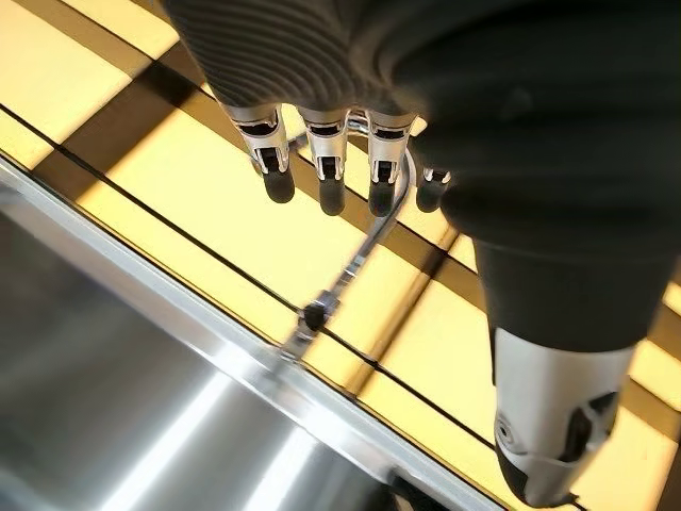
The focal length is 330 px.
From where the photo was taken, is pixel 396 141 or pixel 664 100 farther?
pixel 396 141

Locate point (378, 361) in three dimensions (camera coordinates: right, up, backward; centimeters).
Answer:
(5.5, -15.7, -60.0)

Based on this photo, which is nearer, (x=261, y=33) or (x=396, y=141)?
(x=261, y=33)

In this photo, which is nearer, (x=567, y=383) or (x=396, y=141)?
(x=567, y=383)

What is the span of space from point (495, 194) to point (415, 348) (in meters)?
0.577

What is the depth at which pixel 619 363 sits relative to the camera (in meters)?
0.070

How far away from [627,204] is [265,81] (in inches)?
3.14

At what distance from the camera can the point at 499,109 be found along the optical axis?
0.054 meters

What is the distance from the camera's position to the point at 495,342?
0.082m

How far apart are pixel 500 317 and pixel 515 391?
20 millimetres

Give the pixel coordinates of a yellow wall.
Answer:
(161, 169)

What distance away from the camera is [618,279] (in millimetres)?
60

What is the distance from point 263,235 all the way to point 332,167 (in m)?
0.466

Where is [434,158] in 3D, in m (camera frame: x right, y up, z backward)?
(0.017, 0.023, -0.066)

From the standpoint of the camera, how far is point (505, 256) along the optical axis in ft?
0.221

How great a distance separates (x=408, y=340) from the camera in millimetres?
612

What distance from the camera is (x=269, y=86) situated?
0.085 m

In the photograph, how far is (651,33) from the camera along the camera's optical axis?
0.042 m
